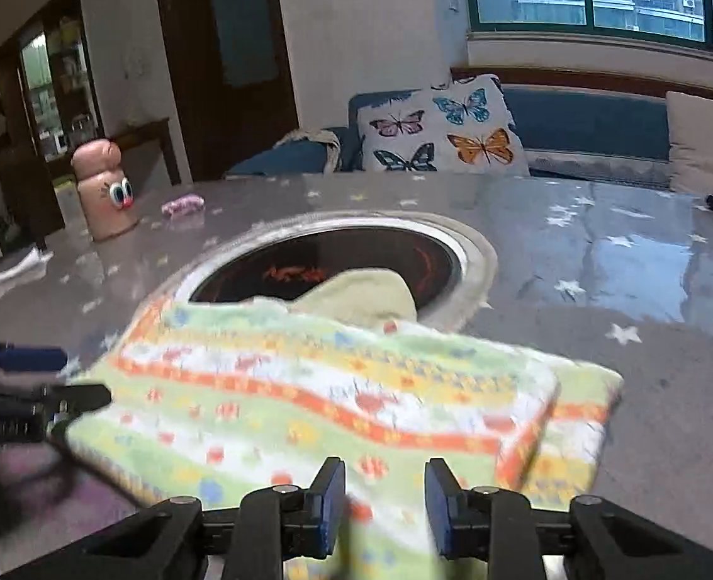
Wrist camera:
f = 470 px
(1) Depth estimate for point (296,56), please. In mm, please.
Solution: about 2187 mm
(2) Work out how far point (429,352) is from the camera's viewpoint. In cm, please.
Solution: about 24.6 cm
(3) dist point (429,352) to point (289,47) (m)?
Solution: about 2.359 m
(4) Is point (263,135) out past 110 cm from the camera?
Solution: yes
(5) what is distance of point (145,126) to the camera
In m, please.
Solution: about 2.594 m
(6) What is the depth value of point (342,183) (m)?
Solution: about 0.671 m
